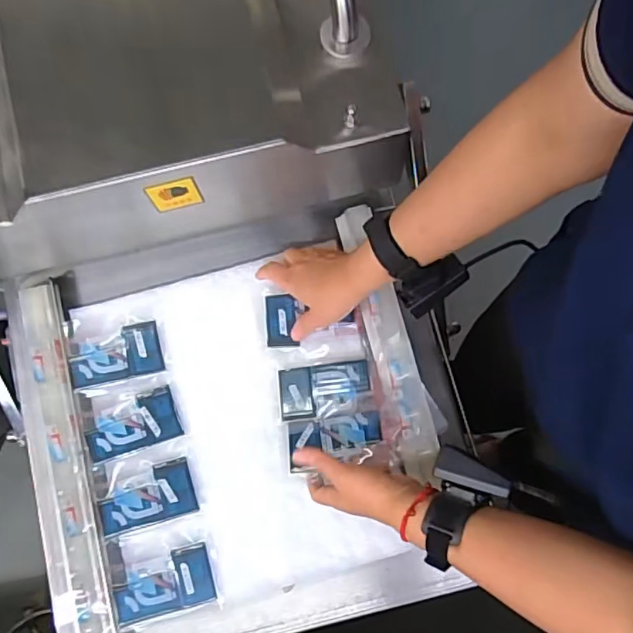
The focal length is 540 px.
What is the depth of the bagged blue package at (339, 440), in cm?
59.8
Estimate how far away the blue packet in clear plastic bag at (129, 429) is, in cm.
62.1
